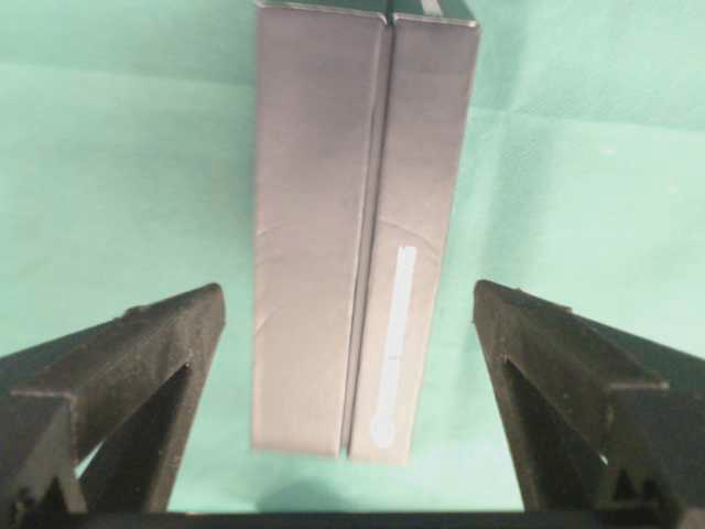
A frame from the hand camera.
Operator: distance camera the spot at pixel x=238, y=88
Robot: Roughly 0.28 m
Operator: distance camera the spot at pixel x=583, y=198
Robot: Roughly 0.29 m
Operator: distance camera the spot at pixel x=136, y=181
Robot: Roughly 0.30 m
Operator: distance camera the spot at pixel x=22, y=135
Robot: Roughly 0.29 m
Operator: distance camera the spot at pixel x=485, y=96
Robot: Roughly 0.27 m
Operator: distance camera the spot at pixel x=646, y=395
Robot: Roughly 0.09 m
